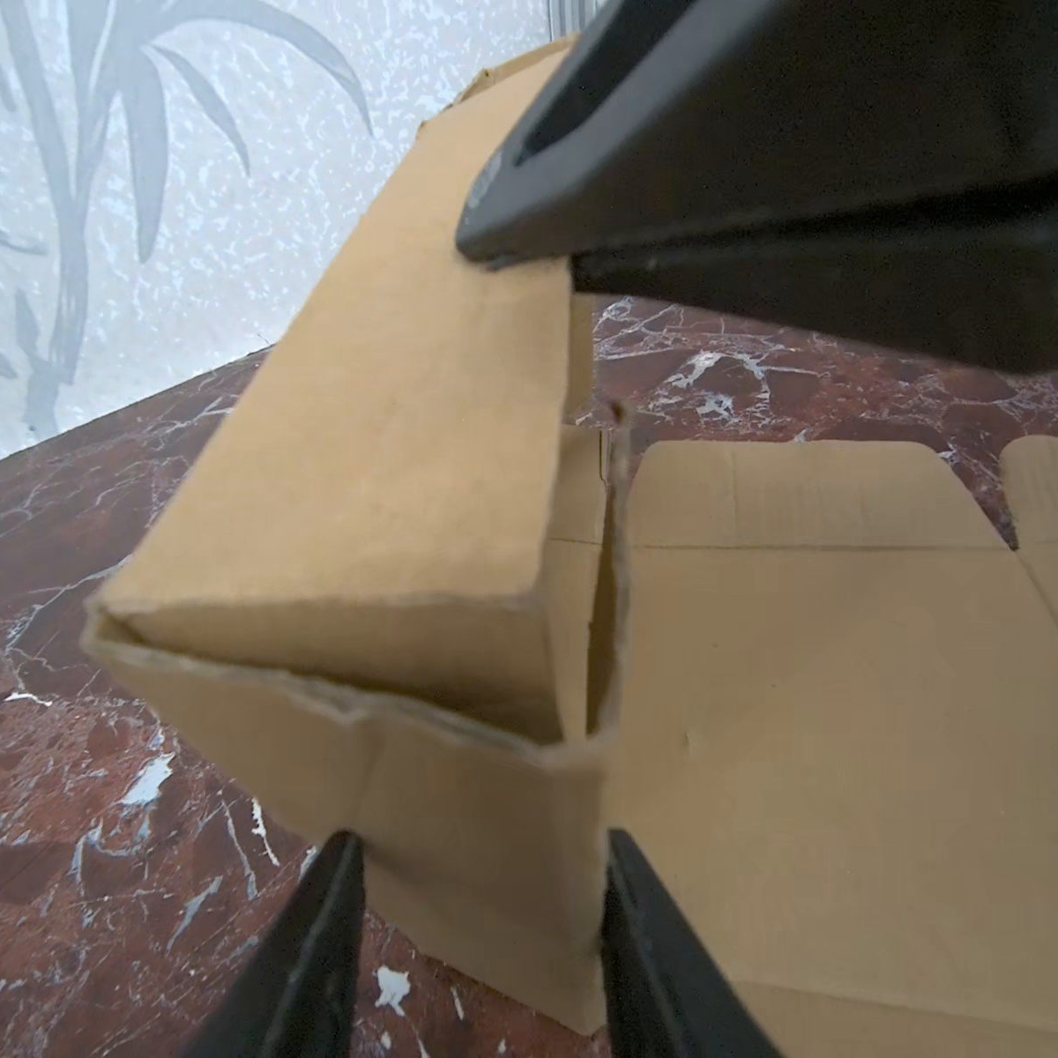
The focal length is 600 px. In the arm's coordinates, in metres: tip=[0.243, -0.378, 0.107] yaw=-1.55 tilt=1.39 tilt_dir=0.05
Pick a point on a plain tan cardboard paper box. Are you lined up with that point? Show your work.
Plain tan cardboard paper box: at (963, 769)
Spot straight below the gripper: below the image
Error right in the image ≈ 0.138 m
Error up in the image ≈ 0.058 m
Image right, in the arm's axes = (cos(yaw), sin(yaw)) = (cos(-1.55), sin(-1.55)) = (0.021, -1.000)
Image up, in the arm's axes = (-sin(yaw), cos(yaw)) = (1.000, 0.021)
Move = error right * image right + error up * image up = 0.138 * (0.021, -1.000) + 0.058 * (1.000, 0.021) = (0.061, -0.137) m
Target = tip + move = (0.243, -0.378) + (0.061, -0.137) = (0.304, -0.515) m
Distance to move = sqrt(0.061^2 + (-0.137)^2) = 0.150 m
Lined up (within 0.02 m)? 0.150 >= 0.02, so no
